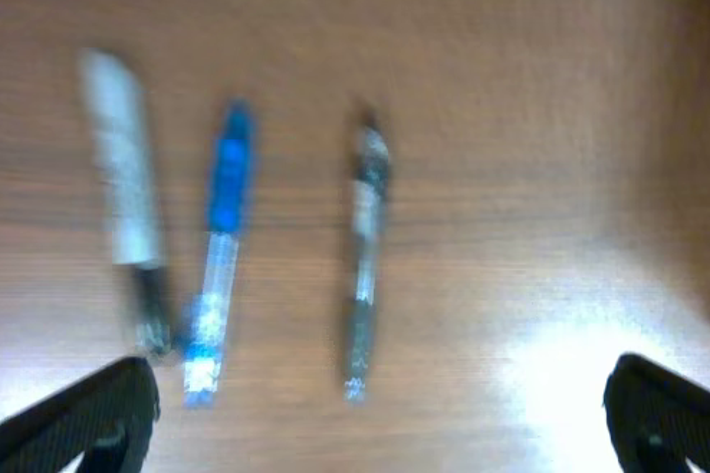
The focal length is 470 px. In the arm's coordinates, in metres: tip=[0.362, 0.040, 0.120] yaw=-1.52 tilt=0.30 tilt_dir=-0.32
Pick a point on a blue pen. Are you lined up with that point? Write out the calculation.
Blue pen: pixel (233, 170)
Where the gripper would land: (357, 241)
Error right in the image ≈ -0.052 m
Error up in the image ≈ 0.034 m
Image right, in the arm's axes = (cos(yaw), sin(yaw)) = (cos(-1.52), sin(-1.52)) = (0.051, -0.999)
Image up, in the arm's axes = (-sin(yaw), cos(yaw)) = (0.999, 0.051)
Move = error right × image right + error up × image up = -0.052 × (0.051, -0.999) + 0.034 × (0.999, 0.051) = (0.031, 0.054) m
Target = tip + move = (0.362, 0.040) + (0.031, 0.054) = (0.393, 0.094) m
Length of the move = √(0.031² + 0.054²) = 0.062 m
Lined up (within 0.02 m)? 0.062 ≥ 0.02, so no
